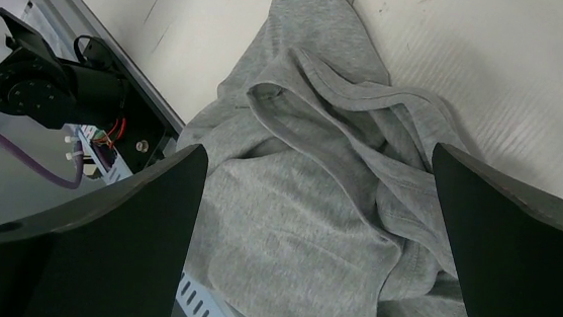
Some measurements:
From the lens, the cloth at (318, 238) is about 12 inches away.
